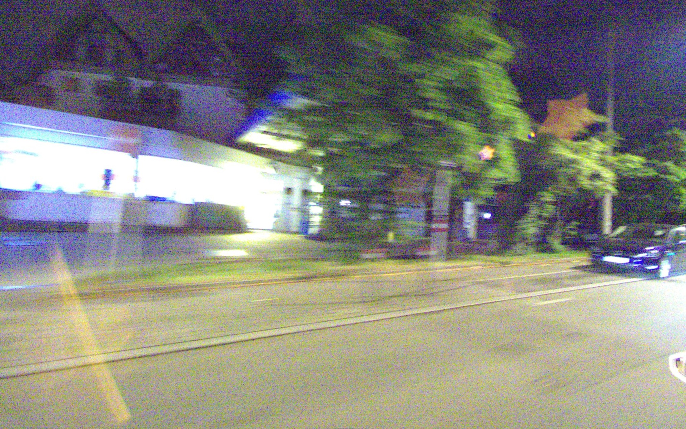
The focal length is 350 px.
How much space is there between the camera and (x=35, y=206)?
44.7 ft

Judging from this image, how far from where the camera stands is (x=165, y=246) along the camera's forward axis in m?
11.0

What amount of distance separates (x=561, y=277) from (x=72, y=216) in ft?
56.9

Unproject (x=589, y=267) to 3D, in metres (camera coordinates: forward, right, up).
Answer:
(10.43, 7.24, -1.44)

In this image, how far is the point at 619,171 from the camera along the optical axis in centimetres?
1494

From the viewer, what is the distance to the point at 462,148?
7035mm

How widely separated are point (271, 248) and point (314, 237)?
4.11 meters

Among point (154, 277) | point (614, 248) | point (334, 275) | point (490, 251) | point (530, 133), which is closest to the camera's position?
point (154, 277)

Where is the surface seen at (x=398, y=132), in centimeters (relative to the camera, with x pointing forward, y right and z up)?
(722, 109, 168)

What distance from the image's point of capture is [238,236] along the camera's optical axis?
14956 mm

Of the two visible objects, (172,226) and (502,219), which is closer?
(502,219)

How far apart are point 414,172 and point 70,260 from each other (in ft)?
31.6

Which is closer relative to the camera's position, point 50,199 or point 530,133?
point 530,133

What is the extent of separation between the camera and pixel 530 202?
12.0 metres

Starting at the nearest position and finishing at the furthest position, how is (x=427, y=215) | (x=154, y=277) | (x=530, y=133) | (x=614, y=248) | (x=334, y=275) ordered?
(x=154, y=277)
(x=334, y=275)
(x=614, y=248)
(x=530, y=133)
(x=427, y=215)

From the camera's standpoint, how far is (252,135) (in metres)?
17.2

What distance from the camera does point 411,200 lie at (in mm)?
9998

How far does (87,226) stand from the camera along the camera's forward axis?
13.5 metres

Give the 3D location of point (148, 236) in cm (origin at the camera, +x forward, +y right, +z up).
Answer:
(1290, -724, -68)

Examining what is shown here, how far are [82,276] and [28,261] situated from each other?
290 centimetres

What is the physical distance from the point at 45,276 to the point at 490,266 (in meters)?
10.7

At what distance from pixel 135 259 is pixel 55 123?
809 centimetres

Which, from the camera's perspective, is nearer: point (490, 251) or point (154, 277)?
point (154, 277)
